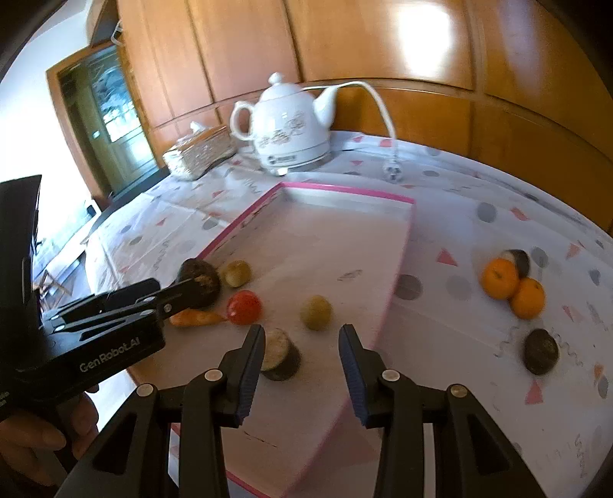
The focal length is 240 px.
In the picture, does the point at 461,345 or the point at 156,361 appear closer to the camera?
the point at 461,345

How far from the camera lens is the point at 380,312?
0.592 ft

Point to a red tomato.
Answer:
(244, 302)

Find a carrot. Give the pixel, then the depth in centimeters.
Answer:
[195, 317], 19.4 centimeters

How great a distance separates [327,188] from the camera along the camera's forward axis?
0.958 ft

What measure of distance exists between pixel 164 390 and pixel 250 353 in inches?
1.54

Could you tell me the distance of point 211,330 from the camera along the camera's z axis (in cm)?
19.7

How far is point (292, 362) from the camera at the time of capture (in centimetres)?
15.1

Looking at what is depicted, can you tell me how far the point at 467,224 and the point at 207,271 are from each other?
0.305 metres

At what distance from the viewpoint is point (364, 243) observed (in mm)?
240

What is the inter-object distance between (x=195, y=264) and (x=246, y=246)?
76mm

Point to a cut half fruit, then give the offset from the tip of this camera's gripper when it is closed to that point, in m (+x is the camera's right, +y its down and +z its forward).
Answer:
(279, 351), offset (-0.016, 0.019, 0.019)

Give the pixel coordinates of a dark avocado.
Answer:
(201, 282)

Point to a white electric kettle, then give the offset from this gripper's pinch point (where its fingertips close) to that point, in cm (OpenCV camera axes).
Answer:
[291,128], offset (-1.8, -27.1, 22.2)

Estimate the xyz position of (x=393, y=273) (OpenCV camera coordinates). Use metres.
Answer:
(0.085, 0.006, 0.206)

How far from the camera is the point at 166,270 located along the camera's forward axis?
279 mm

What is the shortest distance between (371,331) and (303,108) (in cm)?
36.7

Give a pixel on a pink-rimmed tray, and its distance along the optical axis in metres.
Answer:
(394, 268), 0.210 metres

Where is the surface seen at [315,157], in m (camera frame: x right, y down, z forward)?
(0.025, -0.202, 0.402)

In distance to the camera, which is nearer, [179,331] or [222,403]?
[222,403]

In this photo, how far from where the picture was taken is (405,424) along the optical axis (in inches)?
2.03

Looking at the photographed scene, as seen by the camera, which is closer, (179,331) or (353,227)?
(179,331)

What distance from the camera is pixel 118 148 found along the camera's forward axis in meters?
2.649
